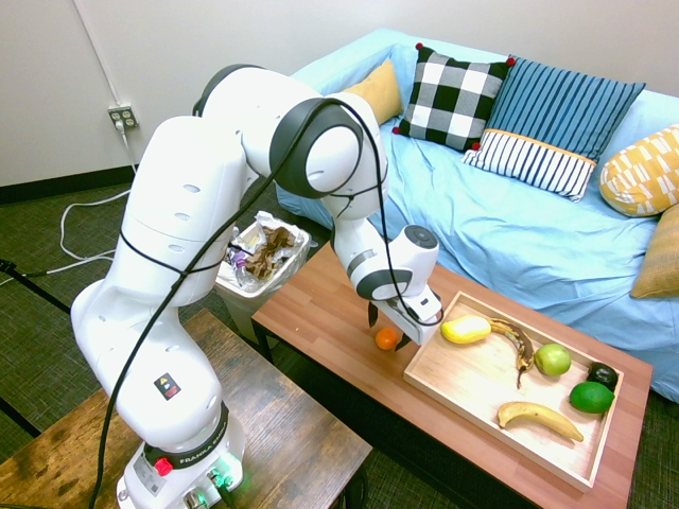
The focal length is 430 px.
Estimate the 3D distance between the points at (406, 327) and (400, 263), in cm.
21.8
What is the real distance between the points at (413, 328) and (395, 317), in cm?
5.2
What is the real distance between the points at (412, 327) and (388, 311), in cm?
6.8
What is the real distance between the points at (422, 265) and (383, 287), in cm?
9.3
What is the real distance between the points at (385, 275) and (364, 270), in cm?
4.1
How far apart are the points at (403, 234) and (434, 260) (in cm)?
7.9
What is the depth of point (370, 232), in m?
0.850
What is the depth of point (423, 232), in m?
0.822
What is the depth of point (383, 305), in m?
0.985
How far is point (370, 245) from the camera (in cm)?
82.2
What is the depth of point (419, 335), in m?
0.930
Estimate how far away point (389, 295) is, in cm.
81.0
